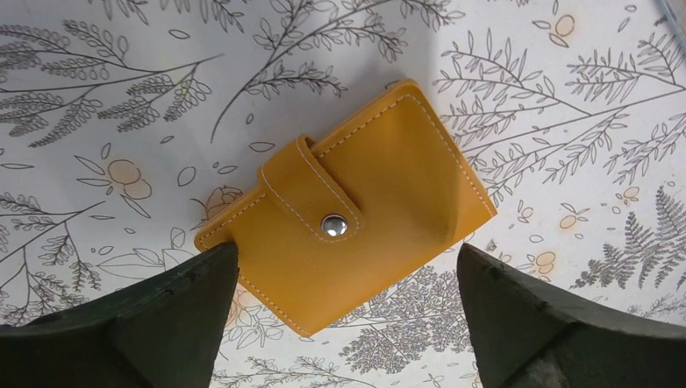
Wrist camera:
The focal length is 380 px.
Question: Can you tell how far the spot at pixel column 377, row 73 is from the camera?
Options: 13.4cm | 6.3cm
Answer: 13.4cm

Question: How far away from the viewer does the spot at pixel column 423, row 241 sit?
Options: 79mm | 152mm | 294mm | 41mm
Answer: 152mm

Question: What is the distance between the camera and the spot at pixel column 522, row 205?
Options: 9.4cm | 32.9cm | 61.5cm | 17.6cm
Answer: 17.6cm

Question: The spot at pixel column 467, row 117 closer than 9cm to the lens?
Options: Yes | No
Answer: No

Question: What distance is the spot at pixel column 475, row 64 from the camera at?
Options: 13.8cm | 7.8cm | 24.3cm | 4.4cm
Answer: 13.8cm

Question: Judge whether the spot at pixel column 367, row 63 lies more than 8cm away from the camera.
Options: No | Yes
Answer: Yes

